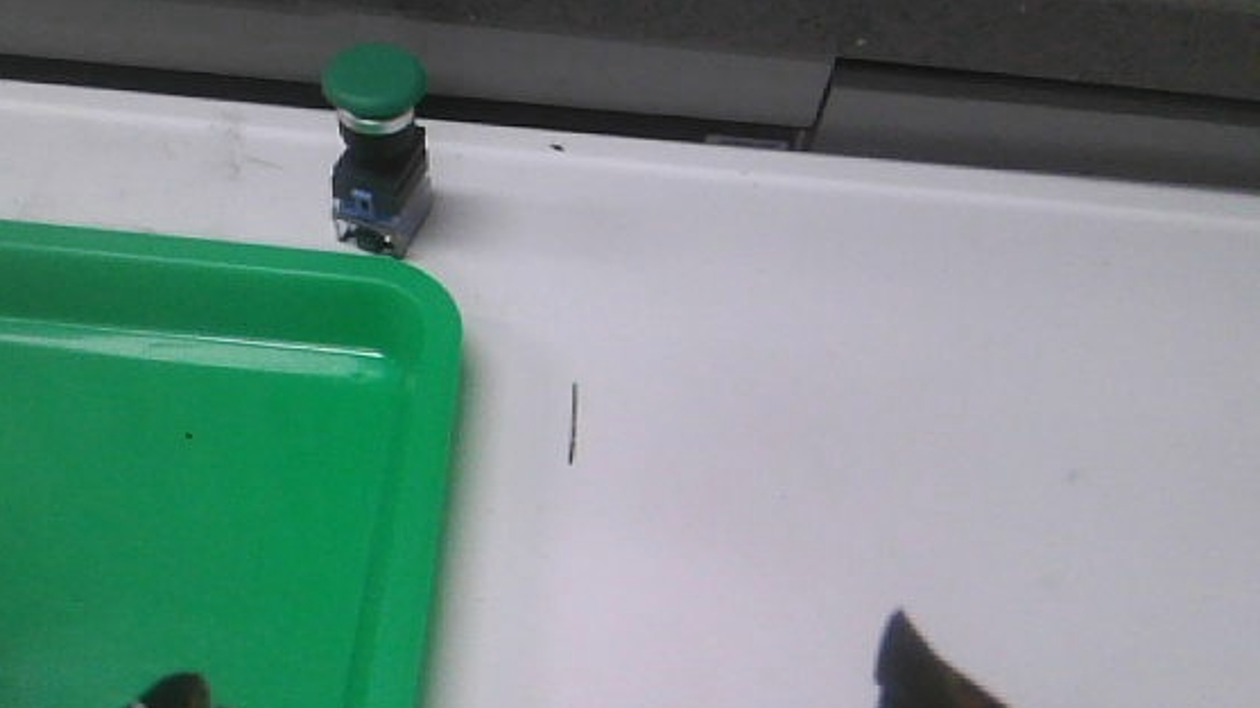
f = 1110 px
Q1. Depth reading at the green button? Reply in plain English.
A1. About 0.403 m.

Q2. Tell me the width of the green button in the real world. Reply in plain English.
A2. 0.036 m or so.

